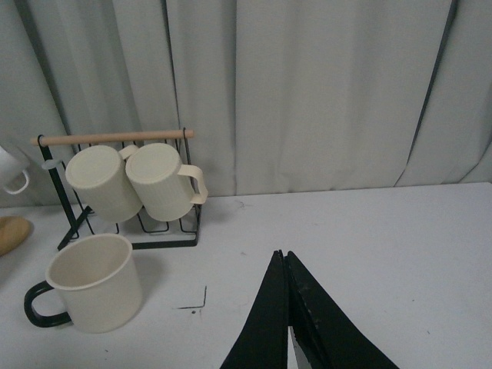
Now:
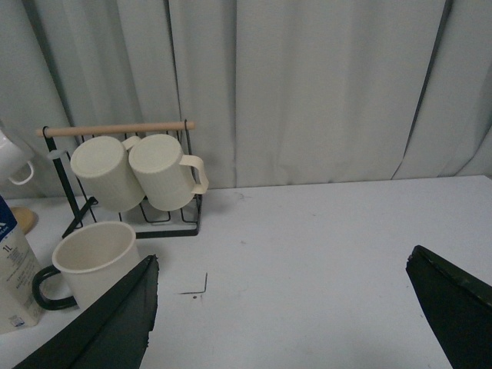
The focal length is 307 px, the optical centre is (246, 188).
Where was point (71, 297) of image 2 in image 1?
[66, 313]
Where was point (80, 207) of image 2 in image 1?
[76, 217]
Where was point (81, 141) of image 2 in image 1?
[78, 149]
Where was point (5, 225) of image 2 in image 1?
out of view
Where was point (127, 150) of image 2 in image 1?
[125, 159]
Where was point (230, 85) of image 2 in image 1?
[229, 92]
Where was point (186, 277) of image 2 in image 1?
[185, 290]
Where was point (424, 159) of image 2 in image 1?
[428, 166]
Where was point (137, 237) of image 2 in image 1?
[135, 248]
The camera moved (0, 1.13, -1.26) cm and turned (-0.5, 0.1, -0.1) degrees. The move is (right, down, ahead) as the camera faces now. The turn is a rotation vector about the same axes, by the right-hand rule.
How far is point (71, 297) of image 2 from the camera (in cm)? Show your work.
Match in image 1: (66, 313)
Lens distortion: small
With the camera's turn undone = (66, 313) rotated by (0.5, -0.1, 0.1) degrees = (66, 310)
Shift in y = 310 - 297 = 13 px
Pixels from centre = 310 - 188 = 122 px
Depth = (focal length × move down - pixels from centre × move ahead) / shift = (307 × 1.13 - 122 × (-1.26)) / 13 = (346.91 - (-153.72)) / 13 = 500.63 / 13 = 38.5 cm
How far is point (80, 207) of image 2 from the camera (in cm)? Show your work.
Match in image 1: (76, 217)
Lens distortion: small
With the camera's turn undone = (76, 217) rotated by (0.5, -0.1, 0.1) degrees = (75, 214)
Shift in y = 214 - 207 = 7 px, too small to triangulate
Estimated depth ≈ 58.5 cm
